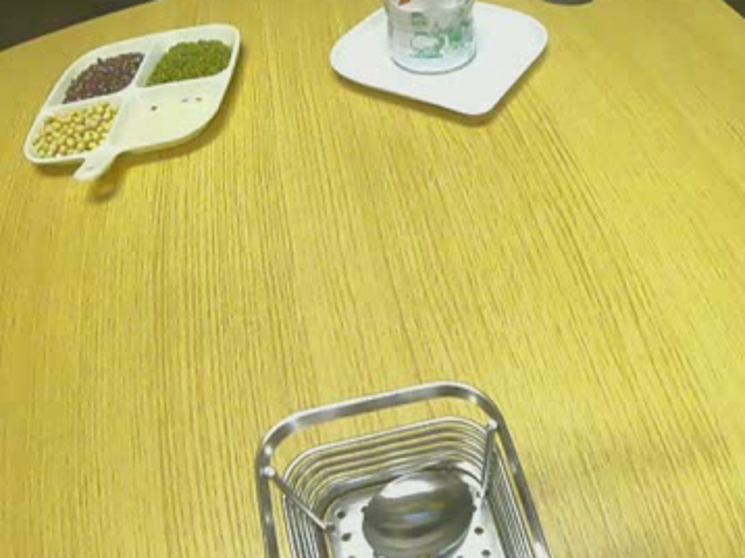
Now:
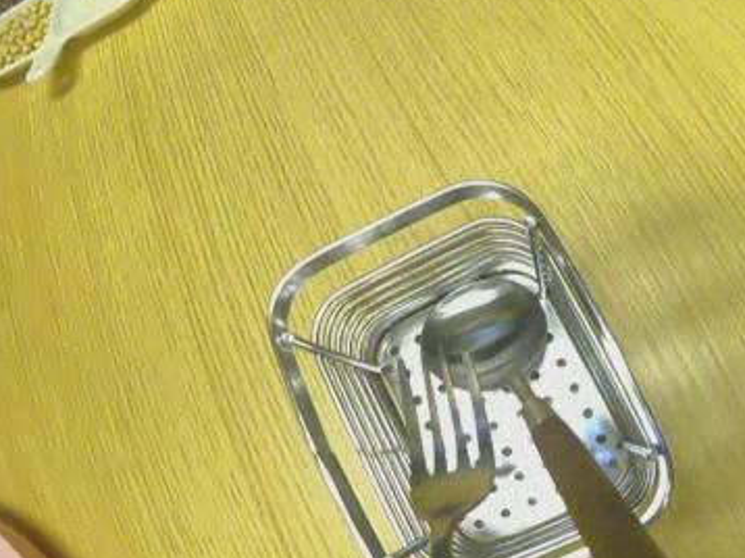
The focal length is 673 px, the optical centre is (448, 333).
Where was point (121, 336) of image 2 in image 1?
[89, 438]
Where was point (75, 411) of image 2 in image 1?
[25, 491]
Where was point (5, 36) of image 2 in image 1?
[65, 126]
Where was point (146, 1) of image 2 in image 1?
[200, 140]
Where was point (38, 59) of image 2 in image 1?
[89, 161]
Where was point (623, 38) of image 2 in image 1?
[602, 281]
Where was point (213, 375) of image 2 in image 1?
[164, 497]
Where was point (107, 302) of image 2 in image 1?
[85, 404]
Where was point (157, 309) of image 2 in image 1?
[130, 424]
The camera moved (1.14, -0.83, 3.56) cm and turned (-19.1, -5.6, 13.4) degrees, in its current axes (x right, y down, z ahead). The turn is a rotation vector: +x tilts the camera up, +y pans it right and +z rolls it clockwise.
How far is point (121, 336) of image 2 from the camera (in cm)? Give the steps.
Same point in image 1: (89, 438)
Lens distortion: too large to triangulate
Depth by eye ≈ 29.9 cm
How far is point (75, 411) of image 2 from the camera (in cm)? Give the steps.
Same point in image 1: (25, 491)
Lens distortion: too large to triangulate
Depth by eye ≈ 29.7 cm
